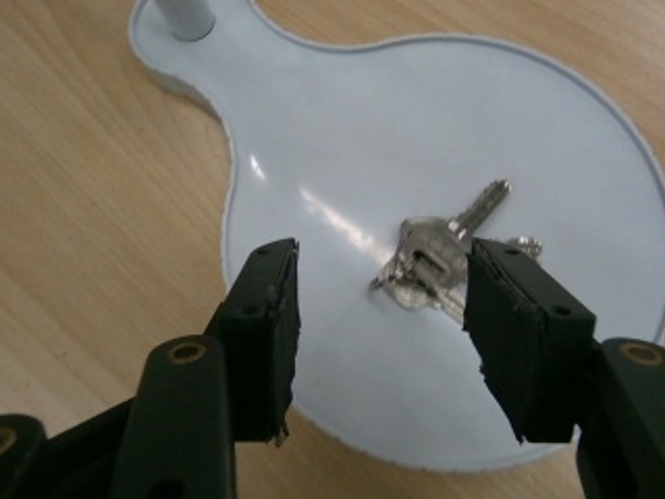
- Checking: how far is pixel [614, 165] from my camera right now (millimetres)?
- about 171 mm
- Report the point-to-point distance between pixel [591, 283] and pixel [165, 134]. Report lengths in millimetres.
- about 187 mm
- Which has more distance from the camera: pixel [90, 283] or pixel [279, 263]?
- pixel [90, 283]
- What is the distance between the camera and pixel [591, 350] (millimetres)?
- about 69 mm
- I'm trying to figure out if pixel [165, 134] or pixel [495, 192] is closer to the camera. Which?
- pixel [495, 192]
